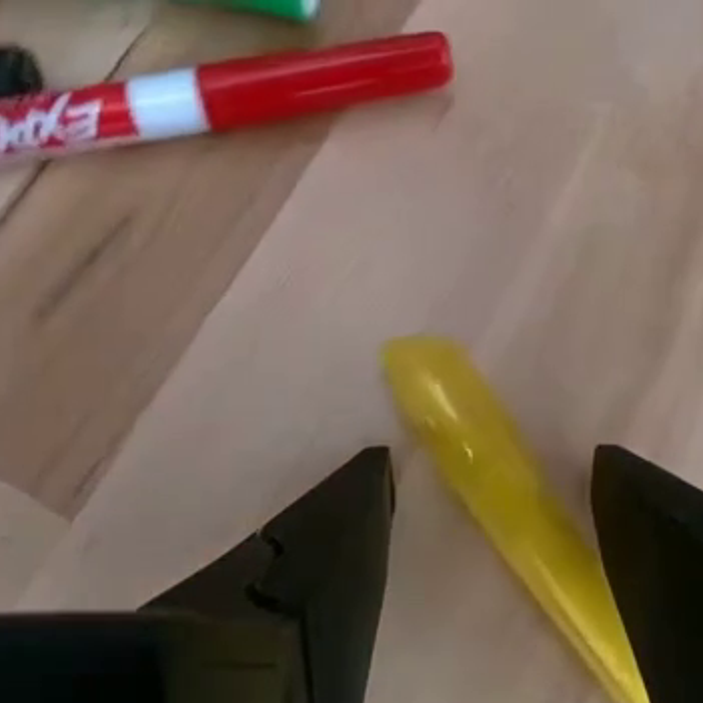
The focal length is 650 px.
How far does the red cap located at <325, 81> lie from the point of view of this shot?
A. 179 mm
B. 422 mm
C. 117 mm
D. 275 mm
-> C
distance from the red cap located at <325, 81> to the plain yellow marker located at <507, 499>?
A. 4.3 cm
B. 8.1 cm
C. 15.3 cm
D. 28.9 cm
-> B
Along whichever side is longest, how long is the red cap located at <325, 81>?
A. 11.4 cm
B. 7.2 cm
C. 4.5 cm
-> C
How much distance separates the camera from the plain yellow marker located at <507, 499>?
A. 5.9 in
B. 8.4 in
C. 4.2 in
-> C
